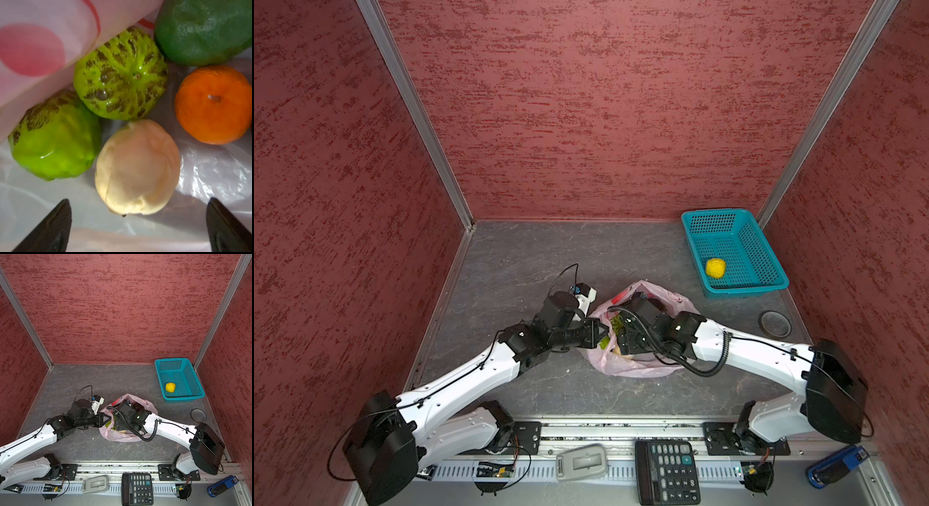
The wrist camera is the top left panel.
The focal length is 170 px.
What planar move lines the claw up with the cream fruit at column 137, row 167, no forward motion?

right: 0.2 centimetres, up: 0.0 centimetres

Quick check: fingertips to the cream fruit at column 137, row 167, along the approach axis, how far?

2.9 centimetres

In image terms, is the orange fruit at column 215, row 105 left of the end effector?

no

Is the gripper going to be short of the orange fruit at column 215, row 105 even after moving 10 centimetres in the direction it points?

no

